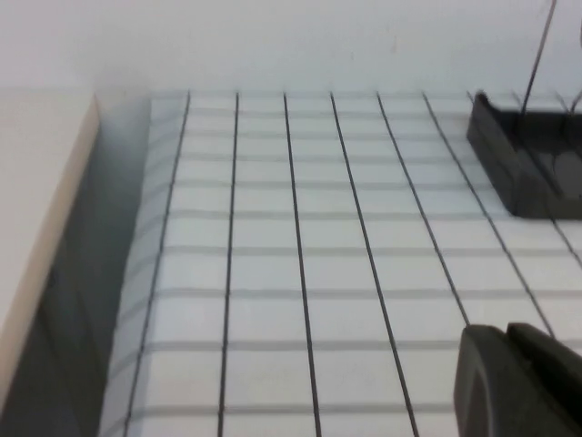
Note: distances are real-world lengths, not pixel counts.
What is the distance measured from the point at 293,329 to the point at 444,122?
0.357m

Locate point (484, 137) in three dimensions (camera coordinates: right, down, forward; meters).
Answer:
(0.203, -0.089, 0.580)

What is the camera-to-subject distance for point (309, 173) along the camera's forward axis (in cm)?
54.7

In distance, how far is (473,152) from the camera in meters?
0.593

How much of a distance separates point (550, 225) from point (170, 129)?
0.398m

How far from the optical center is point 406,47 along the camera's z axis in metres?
0.638

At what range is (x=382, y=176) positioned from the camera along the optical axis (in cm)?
55.1

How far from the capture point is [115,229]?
2.478 ft

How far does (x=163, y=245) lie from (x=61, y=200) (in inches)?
4.83

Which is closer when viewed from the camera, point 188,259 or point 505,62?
point 188,259

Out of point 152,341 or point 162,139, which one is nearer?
point 152,341

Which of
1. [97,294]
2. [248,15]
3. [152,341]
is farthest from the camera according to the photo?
[97,294]

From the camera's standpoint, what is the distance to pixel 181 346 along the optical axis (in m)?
0.380

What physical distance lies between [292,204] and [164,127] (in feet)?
0.646

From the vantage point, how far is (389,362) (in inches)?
14.82

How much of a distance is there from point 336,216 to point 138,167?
0.324 metres

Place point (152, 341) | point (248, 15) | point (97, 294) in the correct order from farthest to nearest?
1. point (97, 294)
2. point (248, 15)
3. point (152, 341)

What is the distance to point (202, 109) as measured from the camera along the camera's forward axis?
634 millimetres

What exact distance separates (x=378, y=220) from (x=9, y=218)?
0.319 meters

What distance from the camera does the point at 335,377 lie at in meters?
0.359

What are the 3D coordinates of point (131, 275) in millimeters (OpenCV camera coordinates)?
(-134, 46, 456)

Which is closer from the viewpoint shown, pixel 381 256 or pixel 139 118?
pixel 381 256

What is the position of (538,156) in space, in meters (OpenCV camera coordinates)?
(0.271, -0.071, 0.604)
